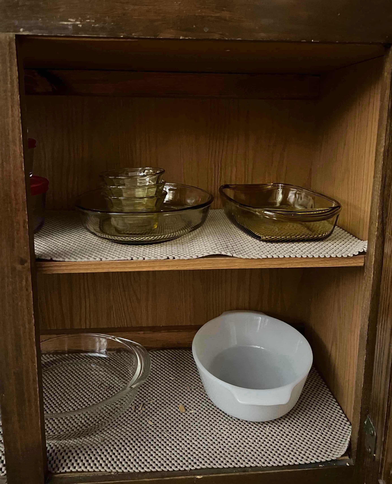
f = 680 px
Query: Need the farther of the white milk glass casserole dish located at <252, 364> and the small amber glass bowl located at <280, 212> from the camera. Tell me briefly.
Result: The white milk glass casserole dish.
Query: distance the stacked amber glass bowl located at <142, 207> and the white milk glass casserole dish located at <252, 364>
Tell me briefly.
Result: Looks like 37 cm.
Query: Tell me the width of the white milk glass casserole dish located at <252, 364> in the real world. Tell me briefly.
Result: I'd say 19 cm.
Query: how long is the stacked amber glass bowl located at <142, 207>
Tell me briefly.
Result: I'd guess 22 cm.
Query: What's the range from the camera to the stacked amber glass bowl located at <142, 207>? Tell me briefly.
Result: I'd say 110 cm.
